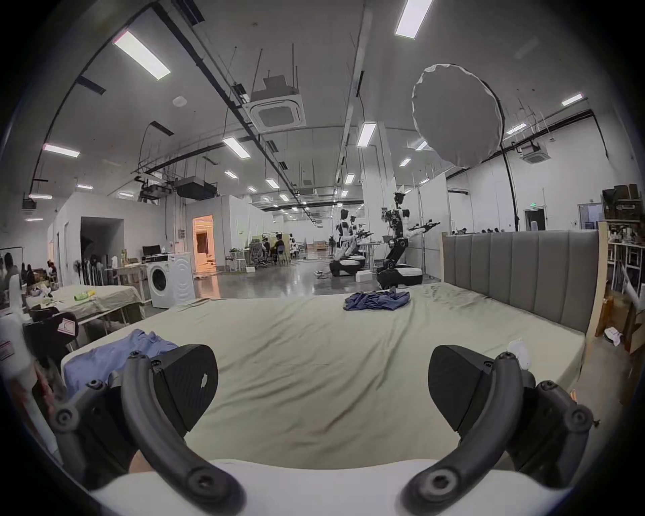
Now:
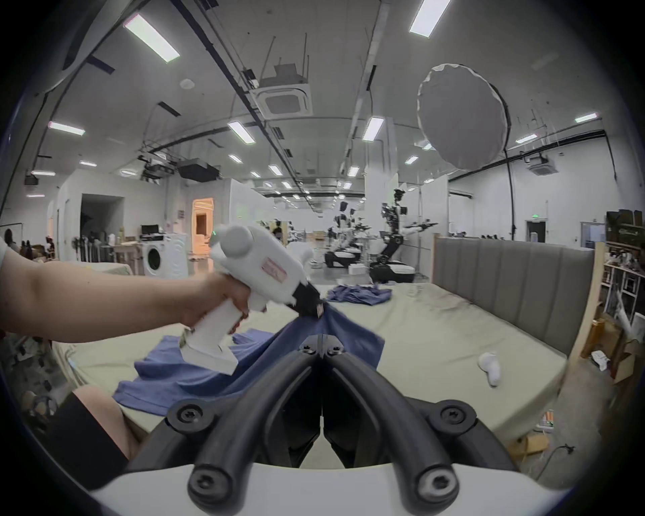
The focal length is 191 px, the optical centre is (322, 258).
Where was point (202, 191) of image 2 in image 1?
[201, 210]
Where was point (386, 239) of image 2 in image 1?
[391, 243]
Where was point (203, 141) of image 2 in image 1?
[198, 159]
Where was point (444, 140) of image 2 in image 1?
[442, 140]
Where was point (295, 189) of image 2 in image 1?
[293, 201]
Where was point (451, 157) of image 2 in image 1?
[449, 155]
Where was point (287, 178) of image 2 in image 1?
[284, 190]
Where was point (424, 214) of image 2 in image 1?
[425, 215]
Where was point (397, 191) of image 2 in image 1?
[397, 195]
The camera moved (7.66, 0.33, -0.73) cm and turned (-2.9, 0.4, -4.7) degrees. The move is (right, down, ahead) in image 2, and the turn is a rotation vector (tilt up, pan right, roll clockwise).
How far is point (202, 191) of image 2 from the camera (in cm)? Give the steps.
Same point in image 1: (201, 210)
Lens distortion: too large to triangulate
Depth ≈ 676.5 cm
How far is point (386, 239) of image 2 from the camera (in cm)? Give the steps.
Same point in image 1: (391, 243)
Lens distortion: small
With the camera's turn undone = (391, 243) rotated by (2.9, -0.4, 4.7) degrees = (391, 239)
Parallax in x = 391 - 386 = 5 px, too small to triangulate
Depth ≈ 285.7 cm
